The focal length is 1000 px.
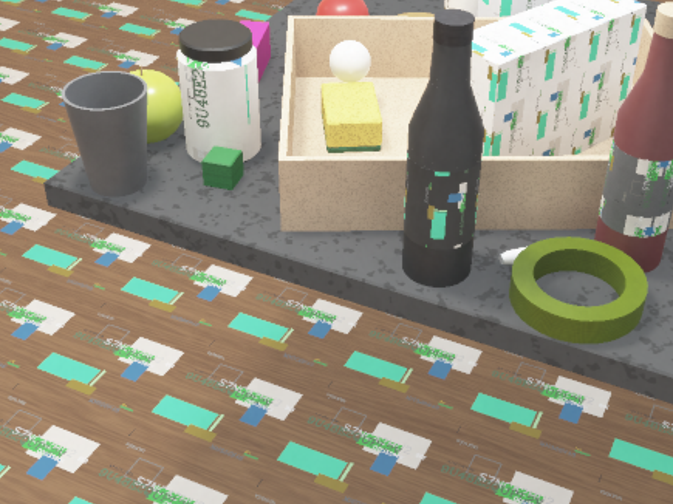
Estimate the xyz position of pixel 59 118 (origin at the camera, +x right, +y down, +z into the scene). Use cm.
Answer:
(-62.5, -30.3, 230.3)

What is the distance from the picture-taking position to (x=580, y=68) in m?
0.94

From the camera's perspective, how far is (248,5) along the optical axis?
2813mm

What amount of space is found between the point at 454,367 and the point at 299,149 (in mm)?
736

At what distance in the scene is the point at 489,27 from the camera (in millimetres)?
916

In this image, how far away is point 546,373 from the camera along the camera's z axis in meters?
1.64

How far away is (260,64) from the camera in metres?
1.14

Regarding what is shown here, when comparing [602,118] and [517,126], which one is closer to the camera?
[517,126]

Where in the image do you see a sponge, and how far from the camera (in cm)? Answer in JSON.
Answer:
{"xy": [351, 118], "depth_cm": 99.5}

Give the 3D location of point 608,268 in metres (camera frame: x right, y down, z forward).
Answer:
(0.230, 0.014, 0.840)

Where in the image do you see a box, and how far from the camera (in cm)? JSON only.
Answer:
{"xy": [556, 73], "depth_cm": 91.6}

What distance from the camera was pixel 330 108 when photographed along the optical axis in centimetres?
101.0

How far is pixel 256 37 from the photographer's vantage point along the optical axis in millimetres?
1129

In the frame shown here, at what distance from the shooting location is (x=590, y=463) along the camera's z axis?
148.5cm

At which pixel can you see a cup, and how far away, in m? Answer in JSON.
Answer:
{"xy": [110, 130], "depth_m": 0.901}

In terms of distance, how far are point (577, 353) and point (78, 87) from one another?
507 millimetres

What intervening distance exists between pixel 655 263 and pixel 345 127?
32.7cm

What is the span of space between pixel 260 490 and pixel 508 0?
77.3 centimetres
